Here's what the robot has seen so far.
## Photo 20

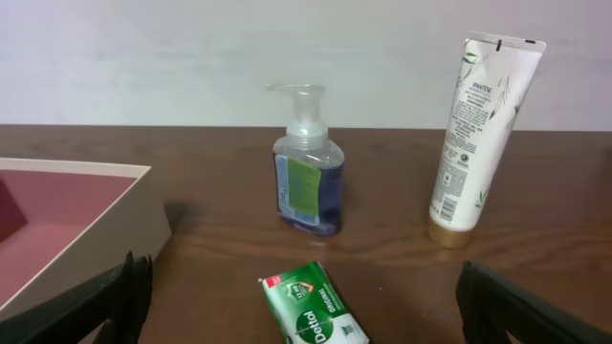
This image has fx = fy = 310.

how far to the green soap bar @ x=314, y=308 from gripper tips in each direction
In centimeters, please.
0.8 right, 12.5 down, 10.2 forward

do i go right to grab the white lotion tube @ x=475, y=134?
yes

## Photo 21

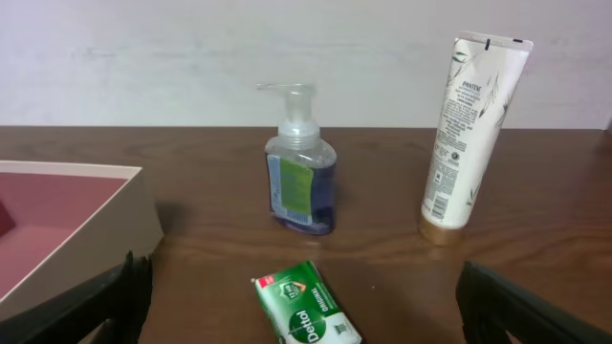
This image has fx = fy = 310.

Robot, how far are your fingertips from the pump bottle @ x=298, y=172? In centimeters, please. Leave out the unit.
21.7

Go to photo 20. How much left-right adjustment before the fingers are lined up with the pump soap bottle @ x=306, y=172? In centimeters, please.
0.2 right

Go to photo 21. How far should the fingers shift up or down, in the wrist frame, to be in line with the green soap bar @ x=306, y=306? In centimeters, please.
12.5 down

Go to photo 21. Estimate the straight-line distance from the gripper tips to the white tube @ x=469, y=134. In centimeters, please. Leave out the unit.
23.6

